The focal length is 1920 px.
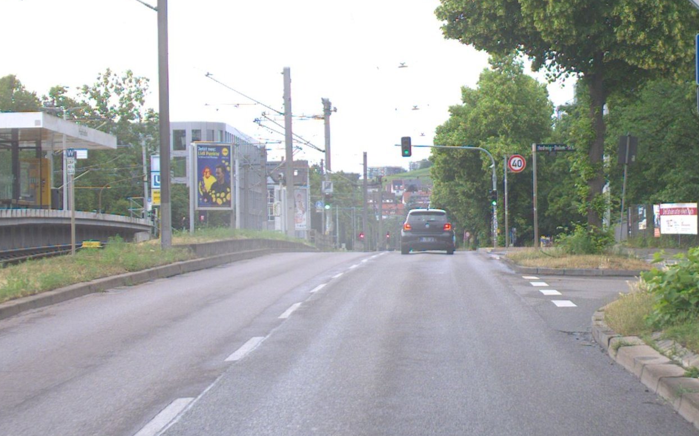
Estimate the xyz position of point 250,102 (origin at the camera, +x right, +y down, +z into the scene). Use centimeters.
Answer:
(-401, -470, 7845)

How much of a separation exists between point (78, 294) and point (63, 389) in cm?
1176

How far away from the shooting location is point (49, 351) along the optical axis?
18176mm

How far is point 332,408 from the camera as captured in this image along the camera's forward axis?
13.2m

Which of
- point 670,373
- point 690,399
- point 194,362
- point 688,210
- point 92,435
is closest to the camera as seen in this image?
point 92,435

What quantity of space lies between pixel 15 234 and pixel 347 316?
26.8 m

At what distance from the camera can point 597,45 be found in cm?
3857

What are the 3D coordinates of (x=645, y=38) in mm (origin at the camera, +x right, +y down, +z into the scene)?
(5672, -3417, 36662)

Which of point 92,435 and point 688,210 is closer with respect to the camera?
point 92,435

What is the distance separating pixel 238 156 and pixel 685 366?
130ft

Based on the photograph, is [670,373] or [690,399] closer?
[690,399]

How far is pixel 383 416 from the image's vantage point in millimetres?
12629

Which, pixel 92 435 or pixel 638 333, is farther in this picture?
pixel 638 333

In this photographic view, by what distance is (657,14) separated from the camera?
120 feet

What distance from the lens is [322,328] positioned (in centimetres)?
2055

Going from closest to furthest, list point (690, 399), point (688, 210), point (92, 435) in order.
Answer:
point (92, 435), point (690, 399), point (688, 210)

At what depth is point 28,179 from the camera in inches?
2417

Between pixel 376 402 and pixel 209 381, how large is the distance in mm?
1857

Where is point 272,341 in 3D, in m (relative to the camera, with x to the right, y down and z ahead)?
(-0.75, 1.20, 18.85)

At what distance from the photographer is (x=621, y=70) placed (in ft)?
127

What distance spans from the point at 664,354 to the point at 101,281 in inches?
589

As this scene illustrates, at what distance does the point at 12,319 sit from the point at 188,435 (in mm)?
10900

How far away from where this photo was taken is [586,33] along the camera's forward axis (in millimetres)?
36901
